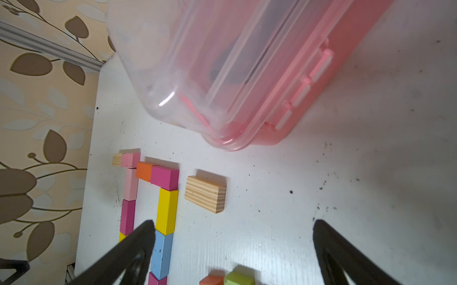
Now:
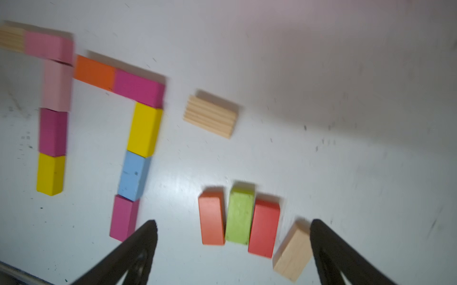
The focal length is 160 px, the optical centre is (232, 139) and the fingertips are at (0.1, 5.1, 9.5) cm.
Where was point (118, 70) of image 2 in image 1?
[153, 166]
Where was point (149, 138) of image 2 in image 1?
[167, 217]
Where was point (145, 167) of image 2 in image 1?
[166, 245]
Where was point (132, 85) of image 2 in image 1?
[158, 175]
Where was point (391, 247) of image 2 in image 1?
out of view
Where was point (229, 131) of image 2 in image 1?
[215, 206]
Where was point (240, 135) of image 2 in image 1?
[230, 208]
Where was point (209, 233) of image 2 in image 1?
out of view
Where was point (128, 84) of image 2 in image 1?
[157, 175]
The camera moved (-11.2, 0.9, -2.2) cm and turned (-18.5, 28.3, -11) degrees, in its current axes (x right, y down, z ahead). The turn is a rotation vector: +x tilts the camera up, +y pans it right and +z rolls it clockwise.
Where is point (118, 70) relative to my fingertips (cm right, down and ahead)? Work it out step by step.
Same point in image 1: (153, 166)
Lens distortion: small
With the camera's turn undone = (153, 166) rotated by (18.5, -28.3, 11) degrees = (3, 78)
Shift in x = 3 - 118 = -115 px
Pixels from centre = 3 - 232 = -229 px
Depth = (focal length * move right - pixels from centre * move ahead) / shift = (160 * (-11.2) - (-229) * (-2.2)) / (-115) = (-1792 - 503.8) / (-115) = -2295.8 / (-115) = 20.0 cm
Right of the camera ~ -14.3 cm
Down from the camera ~ -8.0 cm
From the fingertips = (right, down, depth) - fingertips = (-14.3, -8.0, 20.0) - (0.1, 5.1, 9.5) = (-14.4, -13.1, 10.5) cm
Would the fingertips close on that exact spot? no
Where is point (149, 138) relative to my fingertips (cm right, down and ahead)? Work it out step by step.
Same point in image 1: (167, 217)
Lens distortion: small
With the camera's turn undone = (167, 217) rotated by (18.5, -28.3, 11) degrees = (40, 153)
Shift in x = 40 - 149 = -109 px
Pixels from centre = 40 - 232 = -192 px
Depth = (focal length * move right - pixels from centre * move ahead) / shift = (160 * (-11.2) - (-192) * (-2.2)) / (-109) = (-1792 - 422.4) / (-109) = -2214.4 / (-109) = 20.3 cm
Right of the camera = (x - centre x) * depth / focal length = (149 - 232) * 20.3 / 160 = -10.5 cm
Down from the camera = (y - centre y) * depth / focal length = (138 - 139) * 20.3 / 160 = -0.1 cm
From the fingertips = (right, down, depth) - fingertips = (-10.5, -0.1, 20.3) - (0.1, 5.1, 9.5) = (-10.6, -5.2, 10.8) cm
Would the fingertips close on that exact spot? no
